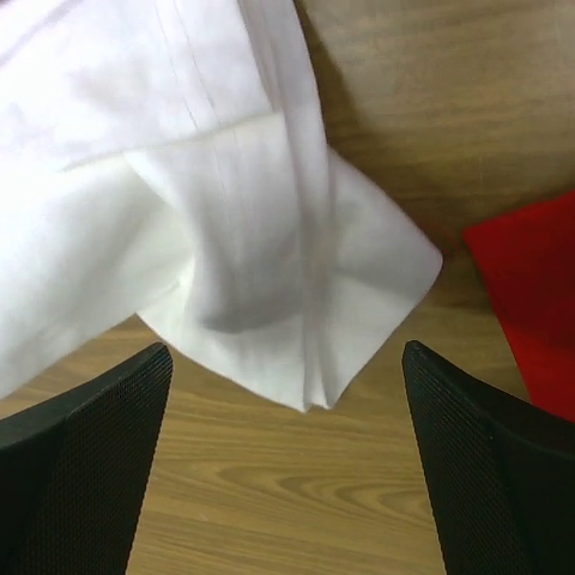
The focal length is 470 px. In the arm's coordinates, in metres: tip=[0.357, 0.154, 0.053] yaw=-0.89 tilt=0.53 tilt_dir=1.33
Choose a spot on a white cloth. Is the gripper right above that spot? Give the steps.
White cloth: at (125, 158)
Where the gripper would land: (300, 327)
Error right in the image ≈ -0.042 m
Error up in the image ≈ 0.059 m
Image right, in the arm's axes = (cos(yaw), sin(yaw)) = (cos(-0.89), sin(-0.89)) = (0.629, -0.777)
Image up, in the arm's axes = (-sin(yaw), cos(yaw)) = (0.777, 0.629)
Move = error right × image right + error up × image up = -0.042 × (0.629, -0.777) + 0.059 × (0.777, 0.629) = (0.019, 0.070) m
Target = tip + move = (0.357, 0.154) + (0.019, 0.070) = (0.376, 0.224) m
Length of the move = √(0.019² + 0.070²) = 0.073 m
Lined up (within 0.02 m)? 0.073 ≥ 0.02, so no
